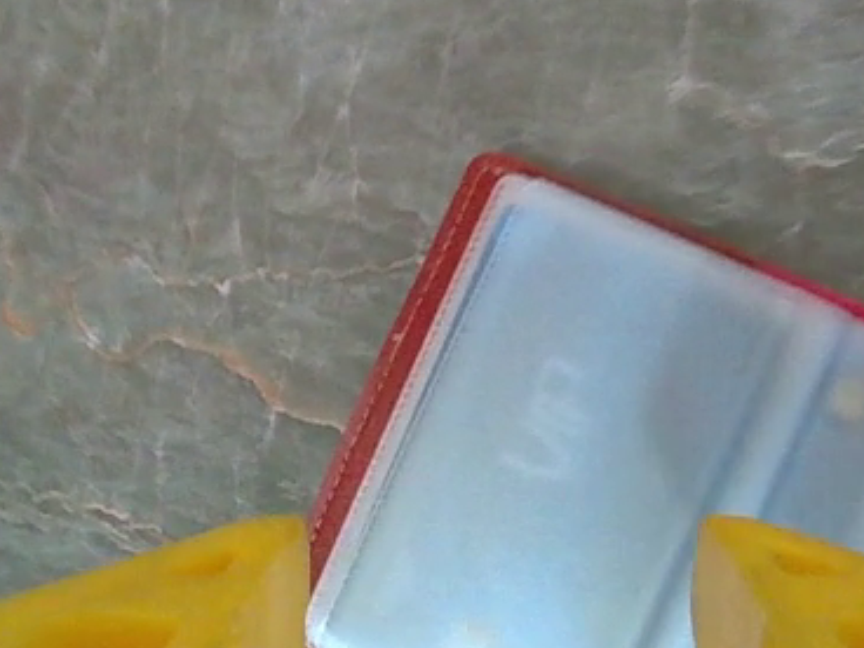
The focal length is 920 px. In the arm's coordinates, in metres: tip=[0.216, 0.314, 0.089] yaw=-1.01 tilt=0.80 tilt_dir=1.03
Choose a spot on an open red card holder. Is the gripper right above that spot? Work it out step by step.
Open red card holder: at (632, 437)
Going straight down, the gripper lands at: (668, 514)
Error right in the picture ≈ -0.006 m
Error up in the picture ≈ 0.012 m
Picture right, in the arm's axes = (cos(yaw), sin(yaw)) = (cos(-1.01), sin(-1.01)) = (0.532, -0.847)
Picture up, in the arm's axes = (-sin(yaw), cos(yaw)) = (0.847, 0.532)
Move = error right * picture right + error up * picture up = -0.006 * (0.532, -0.847) + 0.012 * (0.847, 0.532) = (0.007, 0.011) m
New position = tip + move = (0.216, 0.314) + (0.007, 0.011) = (0.223, 0.325) m
Distance to move = sqrt(0.007^2 + 0.011^2) = 0.013 m
Lined up (within 0.02 m)? 0.013 < 0.02, so yes
